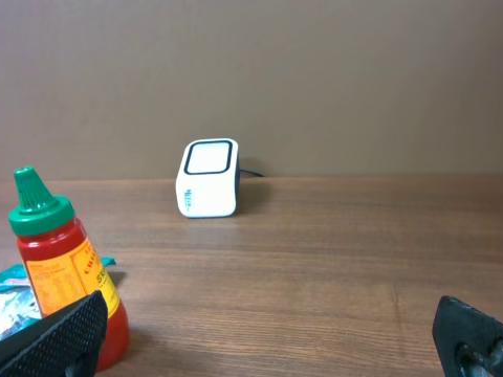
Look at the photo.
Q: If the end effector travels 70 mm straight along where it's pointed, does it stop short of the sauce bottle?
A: Yes.
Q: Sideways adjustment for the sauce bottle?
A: Left: 159 mm.
